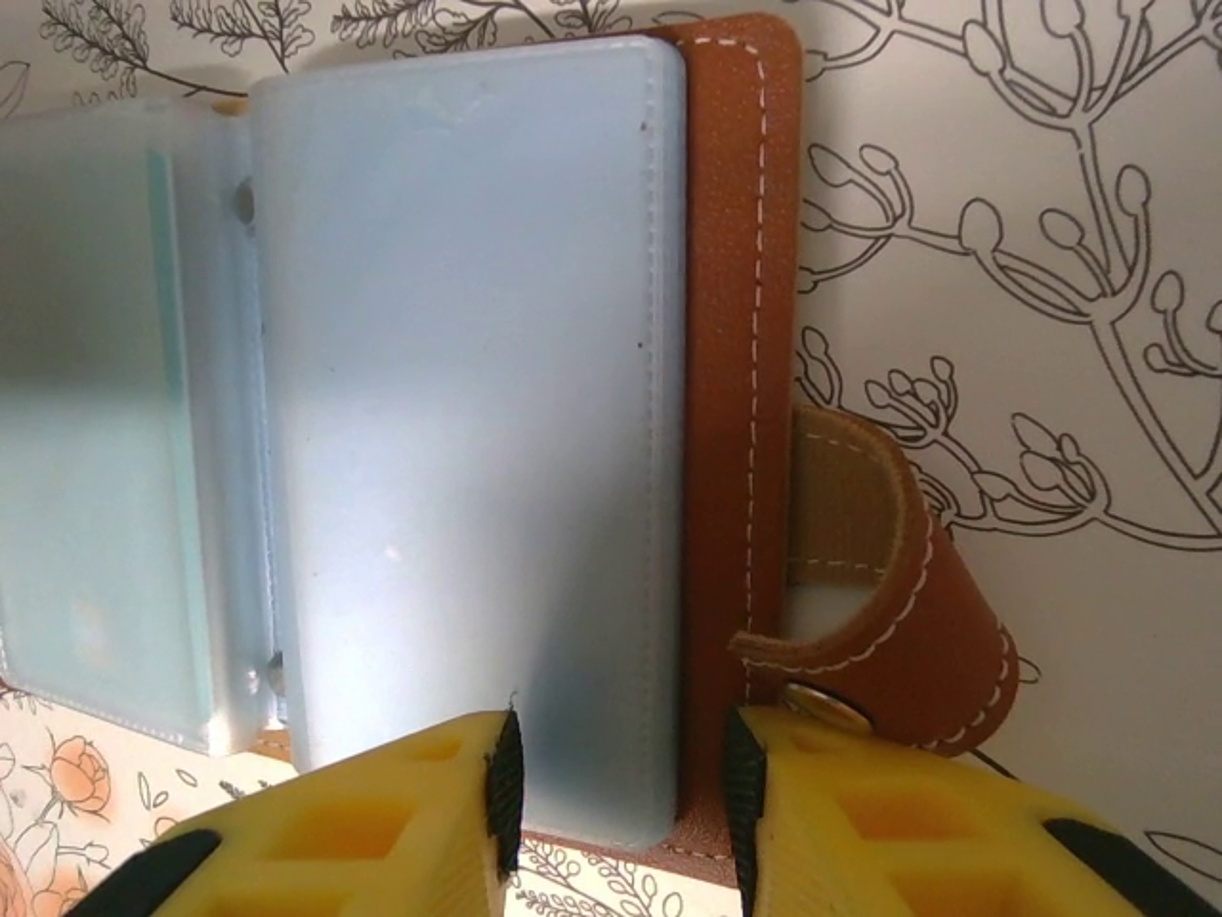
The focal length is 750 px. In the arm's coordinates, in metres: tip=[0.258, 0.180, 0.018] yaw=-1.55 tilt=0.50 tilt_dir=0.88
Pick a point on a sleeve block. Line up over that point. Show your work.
Sleeve block: pixel (478, 419)
Going straight down, the gripper lands at: (626, 742)
Gap right in the picture ≈ -0.015 m
Gap up in the picture ≈ 0.040 m
Picture right, in the arm's axes = (cos(yaw), sin(yaw)) = (cos(-1.55), sin(-1.55)) = (0.021, -1.000)
Picture up, in the arm's axes = (-sin(yaw), cos(yaw)) = (1.000, 0.021)
Move = gap right × picture right + gap up × picture up = -0.015 × (0.021, -1.000) + 0.040 × (1.000, 0.021) = (0.040, 0.016) m
New position = tip + move = (0.258, 0.180) + (0.040, 0.016) = (0.298, 0.196) m
Distance to move = √(0.040² + 0.016²) = 0.043 m
Lined up before moving (within 0.02 m)? 0.043 ≥ 0.02, so no
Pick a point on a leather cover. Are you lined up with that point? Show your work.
Leather cover: pixel (715, 346)
Going straight down, the gripper lands at: (626, 742)
Gap right in the picture ≈ 0.012 m
Gap up in the picture ≈ 0.049 m
Picture right, in the arm's axes = (cos(yaw), sin(yaw)) = (cos(-1.55), sin(-1.55)) = (0.021, -1.000)
Picture up, in the arm's axes = (-sin(yaw), cos(yaw)) = (1.000, 0.021)
Move = gap right × picture right + gap up × picture up = 0.012 × (0.021, -1.000) + 0.049 × (1.000, 0.021) = (0.049, -0.011) m
New position = tip + move = (0.258, 0.180) + (0.049, -0.011) = (0.307, 0.169) m
Distance to move = √(0.049² + (-0.011)²) = 0.050 m
Lined up (within 0.02 m)? 0.050 ≥ 0.02, so no
